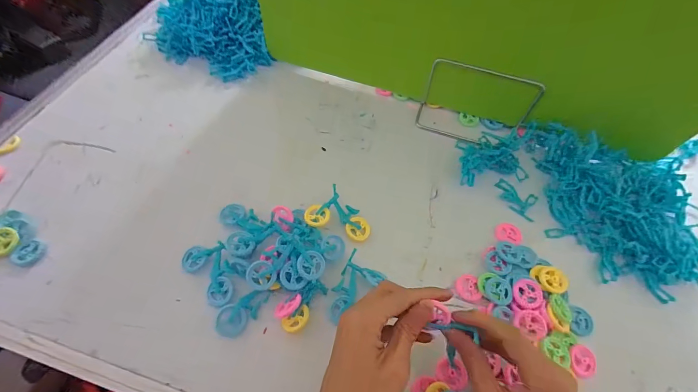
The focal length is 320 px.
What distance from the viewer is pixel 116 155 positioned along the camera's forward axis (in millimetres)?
425

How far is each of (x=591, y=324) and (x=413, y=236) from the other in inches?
9.33

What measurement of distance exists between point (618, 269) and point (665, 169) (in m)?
0.183

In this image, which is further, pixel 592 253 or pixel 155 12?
pixel 155 12

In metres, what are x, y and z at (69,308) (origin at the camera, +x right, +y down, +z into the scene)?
(-0.277, 0.111, 0.318)

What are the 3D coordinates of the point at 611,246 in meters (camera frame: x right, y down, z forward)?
(0.313, 0.061, 0.382)

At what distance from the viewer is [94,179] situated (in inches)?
15.58

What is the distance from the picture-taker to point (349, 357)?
0.237 metres

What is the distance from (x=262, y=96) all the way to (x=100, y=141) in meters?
0.227

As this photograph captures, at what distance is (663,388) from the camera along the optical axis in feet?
1.045

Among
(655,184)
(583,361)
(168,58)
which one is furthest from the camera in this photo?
(168,58)

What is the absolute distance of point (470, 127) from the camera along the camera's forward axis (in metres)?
0.488

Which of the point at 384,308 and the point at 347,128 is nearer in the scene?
the point at 384,308

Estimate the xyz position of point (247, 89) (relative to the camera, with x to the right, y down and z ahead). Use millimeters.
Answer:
(-155, -163, 489)

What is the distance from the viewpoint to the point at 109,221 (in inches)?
14.51

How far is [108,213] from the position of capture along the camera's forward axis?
374 millimetres

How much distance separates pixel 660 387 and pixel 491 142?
0.313 m

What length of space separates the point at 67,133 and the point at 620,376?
0.722 meters

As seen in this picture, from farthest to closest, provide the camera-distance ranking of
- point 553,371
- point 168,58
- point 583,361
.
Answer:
point 168,58
point 583,361
point 553,371

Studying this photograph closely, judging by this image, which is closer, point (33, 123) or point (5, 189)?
point (5, 189)

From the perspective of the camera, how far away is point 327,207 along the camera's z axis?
0.382m

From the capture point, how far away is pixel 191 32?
51.0 centimetres

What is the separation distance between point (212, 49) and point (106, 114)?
0.604 ft
